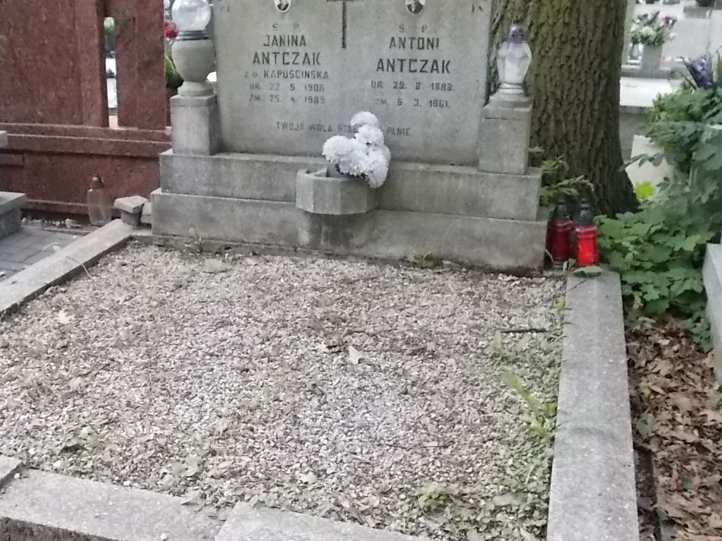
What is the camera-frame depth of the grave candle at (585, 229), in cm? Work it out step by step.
Opposite edges: (584, 201), (587, 267)
Real span across the line of sight ≈ 27.2 cm
Apparent span = √((587 - 584)² + (267 - 201)²) = 66 px
Focal length ≈ 880 px
Distance from the camera = focal length · real span / apparent span = 880 · 27.2 / 66 = 362.7 cm
